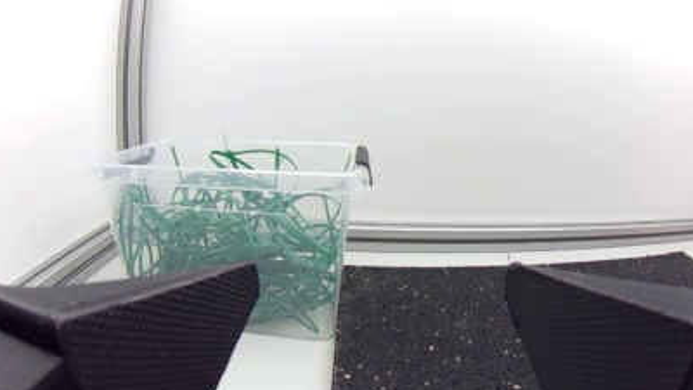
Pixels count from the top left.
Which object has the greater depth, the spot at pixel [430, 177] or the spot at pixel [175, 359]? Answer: The spot at pixel [430, 177]
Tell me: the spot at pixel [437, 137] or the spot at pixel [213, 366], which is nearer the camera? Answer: The spot at pixel [213, 366]
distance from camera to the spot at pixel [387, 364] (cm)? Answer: 32.6 centimeters
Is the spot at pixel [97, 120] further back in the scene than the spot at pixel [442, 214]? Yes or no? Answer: No
